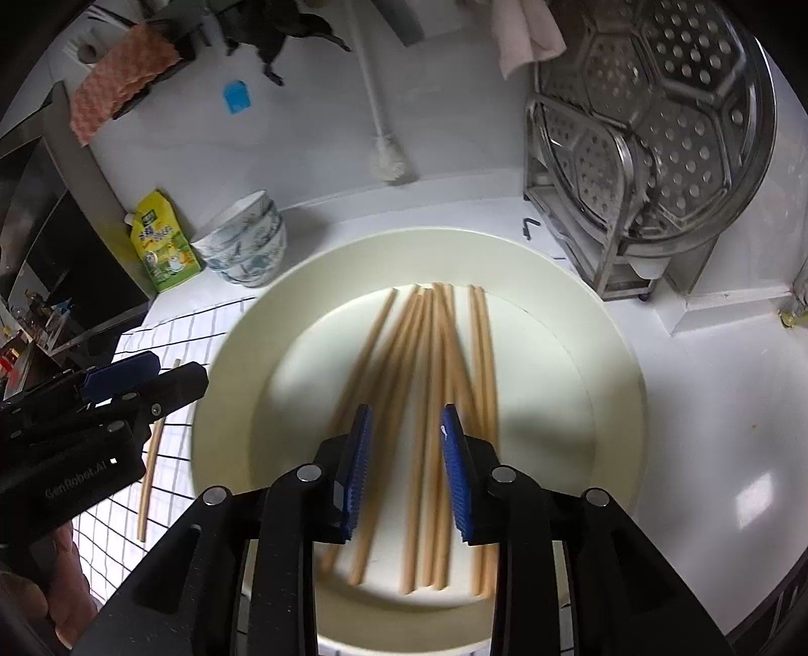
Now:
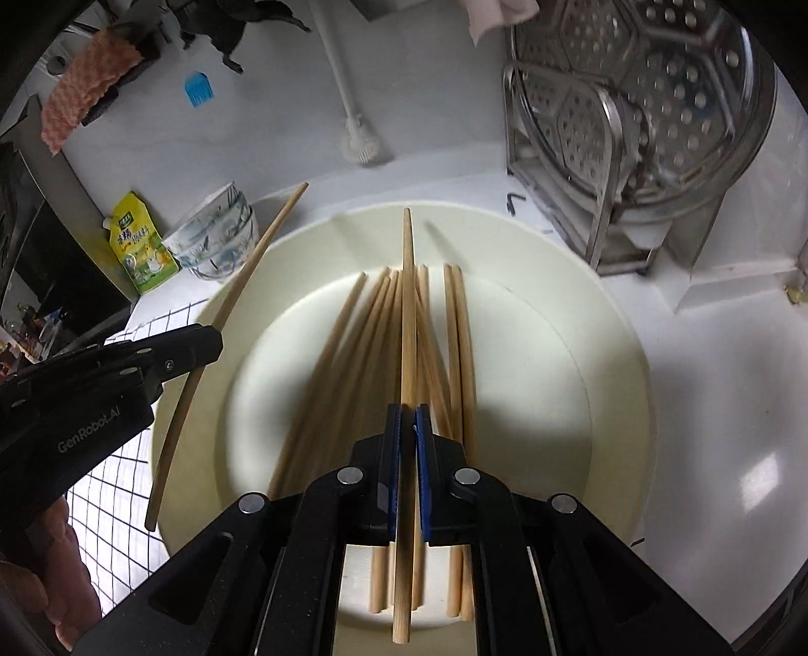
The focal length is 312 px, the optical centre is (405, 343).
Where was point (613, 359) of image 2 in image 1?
[614, 374]
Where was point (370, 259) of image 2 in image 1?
[400, 276]
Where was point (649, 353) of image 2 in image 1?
[646, 372]
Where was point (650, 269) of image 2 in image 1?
[650, 295]
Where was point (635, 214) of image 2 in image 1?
[639, 248]
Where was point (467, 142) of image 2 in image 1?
[489, 167]
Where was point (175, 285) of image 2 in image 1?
[195, 286]
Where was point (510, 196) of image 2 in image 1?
[526, 220]
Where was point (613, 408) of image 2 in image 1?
[613, 415]
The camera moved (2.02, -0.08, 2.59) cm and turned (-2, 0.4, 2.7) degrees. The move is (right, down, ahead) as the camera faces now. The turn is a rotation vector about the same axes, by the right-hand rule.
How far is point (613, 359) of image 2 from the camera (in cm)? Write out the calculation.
Match in image 1: (614, 374)
Lens distortion: too large to triangulate
Depth by eye ≈ 13.7 cm
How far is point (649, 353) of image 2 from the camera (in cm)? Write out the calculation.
Match in image 1: (646, 372)
Lens distortion: too large to triangulate
Depth by eye ≈ 18.9 cm
